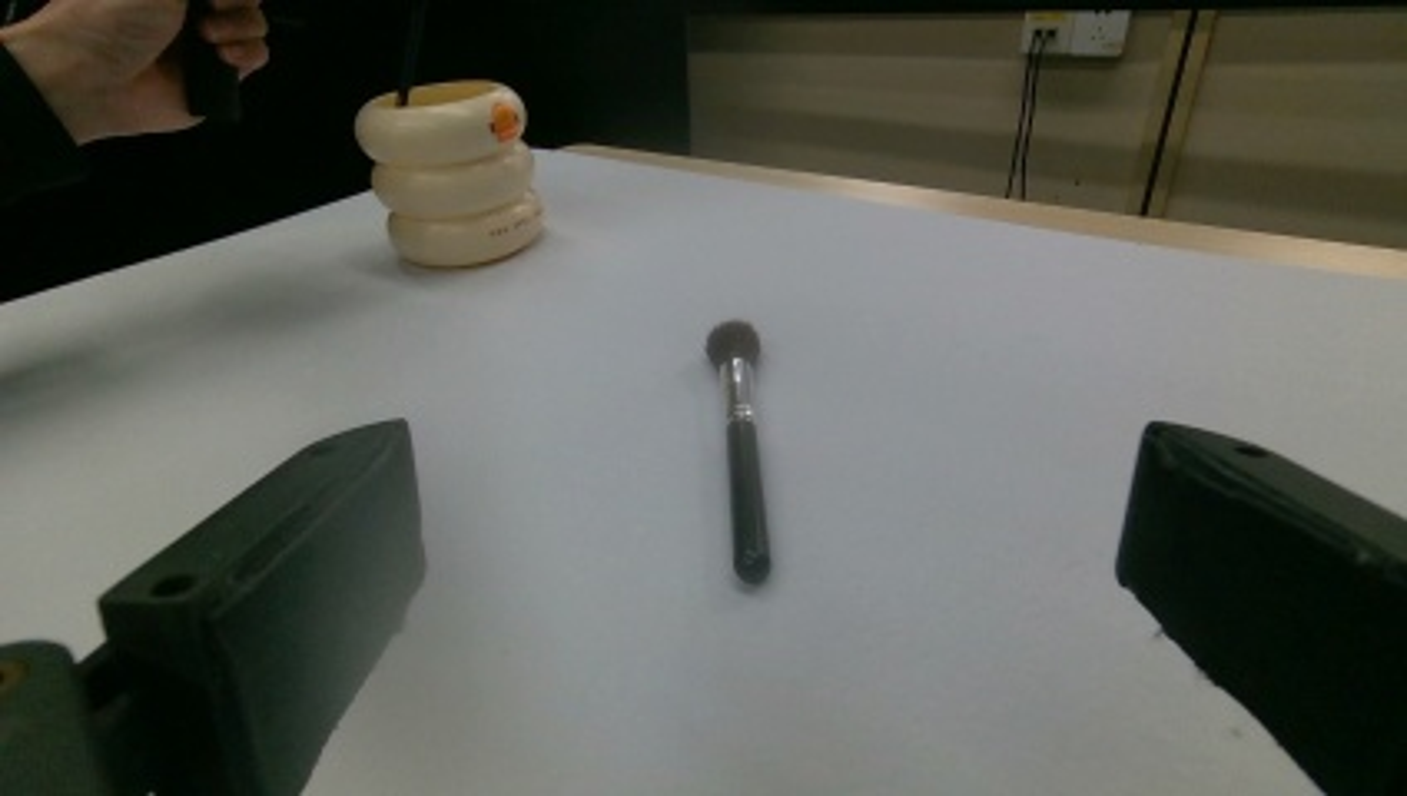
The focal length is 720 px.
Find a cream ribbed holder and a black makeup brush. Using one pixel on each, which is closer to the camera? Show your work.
Cream ribbed holder: at (452, 174), depth ≈ 42.6 cm
Black makeup brush: at (735, 346), depth ≈ 32.1 cm
Comparison: 32.1 < 42.6
Closer to the camera: black makeup brush
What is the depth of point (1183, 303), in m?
0.348
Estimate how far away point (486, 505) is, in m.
0.266
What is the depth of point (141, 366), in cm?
38.5
